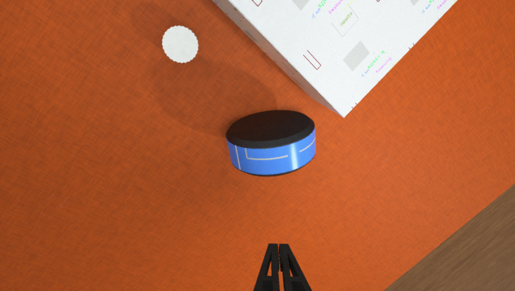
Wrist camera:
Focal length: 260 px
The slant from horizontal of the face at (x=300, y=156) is 22 degrees.
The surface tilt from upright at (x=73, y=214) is 90 degrees.
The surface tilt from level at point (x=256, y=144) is 52 degrees.
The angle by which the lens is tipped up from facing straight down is 27 degrees.
